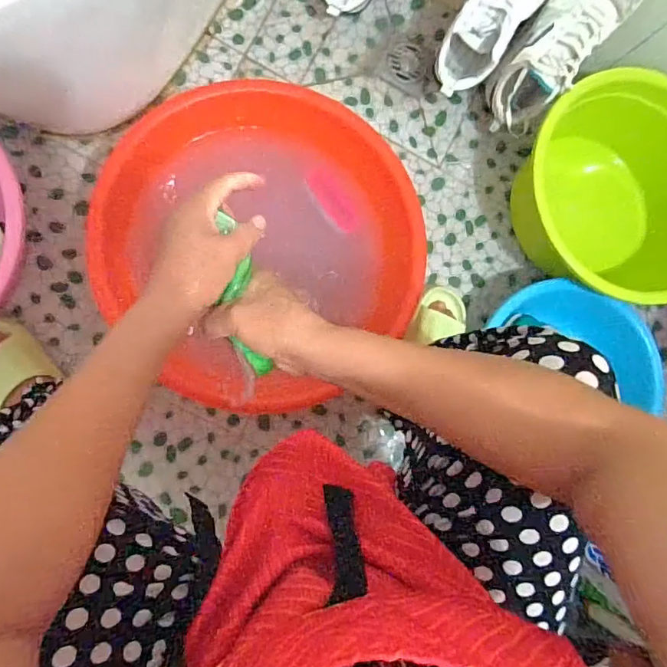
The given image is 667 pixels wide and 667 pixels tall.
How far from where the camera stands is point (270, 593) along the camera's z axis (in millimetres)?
395

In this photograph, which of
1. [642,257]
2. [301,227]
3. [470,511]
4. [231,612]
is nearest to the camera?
[231,612]

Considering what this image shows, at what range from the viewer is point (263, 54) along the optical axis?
843 mm

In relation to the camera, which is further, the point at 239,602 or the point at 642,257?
the point at 642,257

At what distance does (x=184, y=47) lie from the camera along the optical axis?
775 mm

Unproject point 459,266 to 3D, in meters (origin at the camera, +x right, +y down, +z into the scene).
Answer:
(0.237, -0.128, 0.910)

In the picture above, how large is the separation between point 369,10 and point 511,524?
0.91 m

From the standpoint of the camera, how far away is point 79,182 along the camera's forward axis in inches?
30.40

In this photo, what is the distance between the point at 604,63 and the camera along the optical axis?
35.55 inches

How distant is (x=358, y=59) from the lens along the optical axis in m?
0.89

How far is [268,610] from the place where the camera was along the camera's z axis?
382mm

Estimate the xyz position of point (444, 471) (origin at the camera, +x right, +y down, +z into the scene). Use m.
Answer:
(0.098, 0.124, 0.436)

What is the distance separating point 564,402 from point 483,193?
0.69 metres

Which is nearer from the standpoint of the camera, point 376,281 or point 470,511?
point 470,511

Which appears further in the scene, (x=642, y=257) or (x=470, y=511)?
(x=642, y=257)

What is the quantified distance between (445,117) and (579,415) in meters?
0.76

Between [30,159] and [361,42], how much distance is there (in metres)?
0.63

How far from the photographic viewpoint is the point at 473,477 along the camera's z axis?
42.3 cm

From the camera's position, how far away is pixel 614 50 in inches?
34.20

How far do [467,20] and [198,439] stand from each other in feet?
2.70

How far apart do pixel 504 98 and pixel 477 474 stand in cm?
70.0

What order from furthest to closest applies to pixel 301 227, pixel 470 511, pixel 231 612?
pixel 301 227 > pixel 470 511 > pixel 231 612

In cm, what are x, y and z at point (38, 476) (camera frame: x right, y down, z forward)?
(-17.5, 8.4, 27.5)
